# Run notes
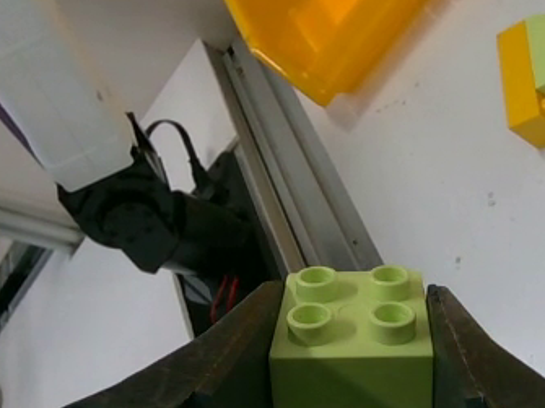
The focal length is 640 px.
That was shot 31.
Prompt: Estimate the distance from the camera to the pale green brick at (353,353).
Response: 118 millimetres

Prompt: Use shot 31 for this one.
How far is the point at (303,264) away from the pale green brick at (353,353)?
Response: 374 millimetres

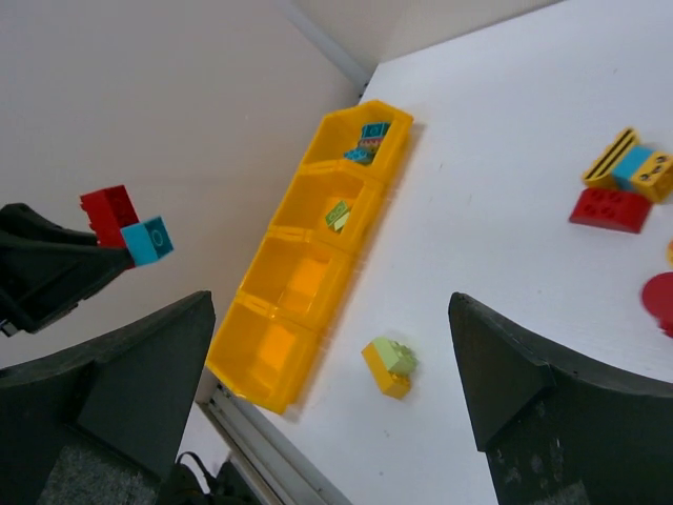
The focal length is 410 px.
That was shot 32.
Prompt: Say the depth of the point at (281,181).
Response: 843 millimetres

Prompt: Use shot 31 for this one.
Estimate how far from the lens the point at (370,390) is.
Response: 119 millimetres

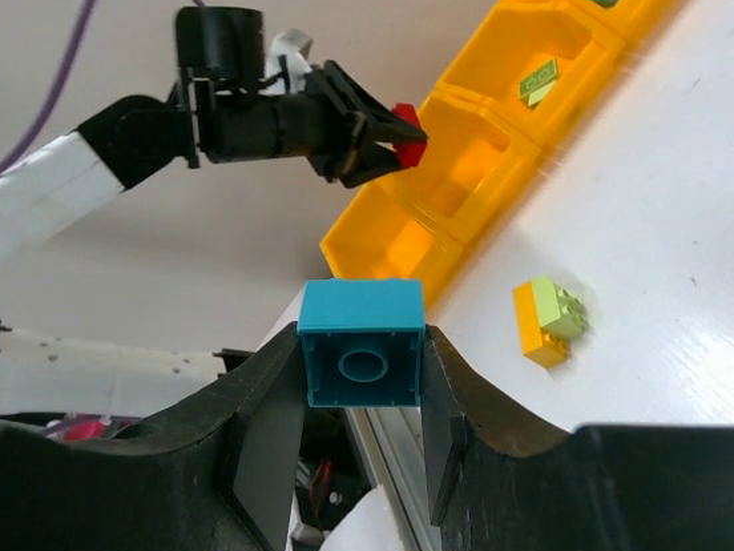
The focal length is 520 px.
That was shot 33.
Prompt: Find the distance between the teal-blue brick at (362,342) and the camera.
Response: 134 millimetres

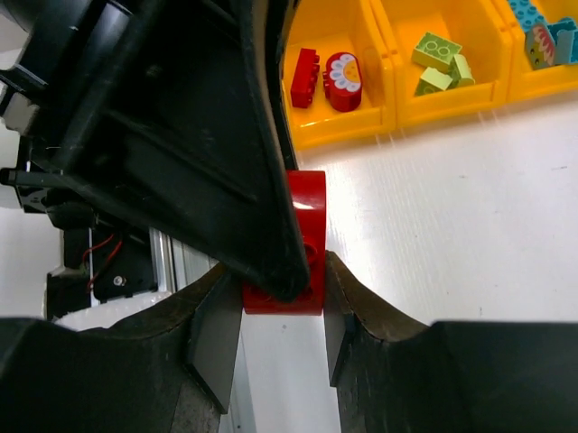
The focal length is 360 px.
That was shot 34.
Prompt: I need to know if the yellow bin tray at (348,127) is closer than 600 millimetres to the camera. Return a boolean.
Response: True

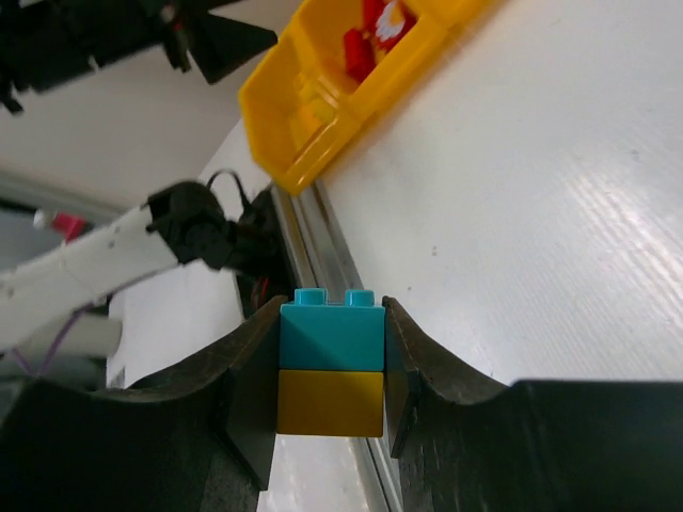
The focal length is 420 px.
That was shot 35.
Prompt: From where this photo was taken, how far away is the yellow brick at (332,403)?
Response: 119 millimetres

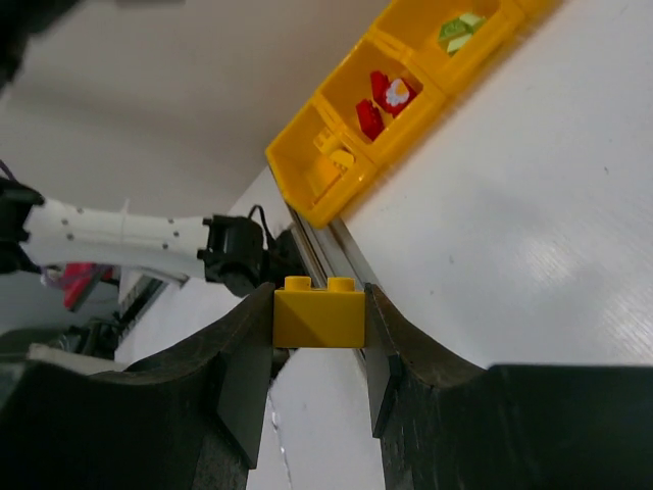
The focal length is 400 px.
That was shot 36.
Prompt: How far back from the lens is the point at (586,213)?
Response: 347 millimetres

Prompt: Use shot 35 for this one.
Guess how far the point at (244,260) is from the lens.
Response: 491 millimetres

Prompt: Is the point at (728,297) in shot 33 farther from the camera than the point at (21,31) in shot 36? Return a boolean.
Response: True

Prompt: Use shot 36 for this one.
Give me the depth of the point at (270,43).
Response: 654 millimetres

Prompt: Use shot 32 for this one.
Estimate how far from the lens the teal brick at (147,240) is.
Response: 312 millimetres

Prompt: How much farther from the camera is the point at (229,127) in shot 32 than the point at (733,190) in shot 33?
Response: 421 millimetres

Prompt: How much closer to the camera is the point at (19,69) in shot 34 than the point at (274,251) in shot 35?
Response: 422 millimetres

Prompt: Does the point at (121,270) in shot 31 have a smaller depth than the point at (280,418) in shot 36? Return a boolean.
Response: False

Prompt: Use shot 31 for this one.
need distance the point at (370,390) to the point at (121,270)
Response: 630 millimetres

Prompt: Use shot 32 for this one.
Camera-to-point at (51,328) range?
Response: 643 millimetres

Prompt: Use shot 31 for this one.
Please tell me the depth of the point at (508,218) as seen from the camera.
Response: 341 millimetres

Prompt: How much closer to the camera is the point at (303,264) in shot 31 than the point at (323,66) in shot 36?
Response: 212 millimetres

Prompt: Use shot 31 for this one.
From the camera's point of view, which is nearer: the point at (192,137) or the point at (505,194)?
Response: The point at (505,194)

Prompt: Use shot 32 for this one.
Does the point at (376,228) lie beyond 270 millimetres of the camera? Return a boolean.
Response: True

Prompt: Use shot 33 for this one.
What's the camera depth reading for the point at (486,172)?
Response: 594 millimetres

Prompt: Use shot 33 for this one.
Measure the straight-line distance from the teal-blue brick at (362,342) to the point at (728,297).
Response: 298 millimetres

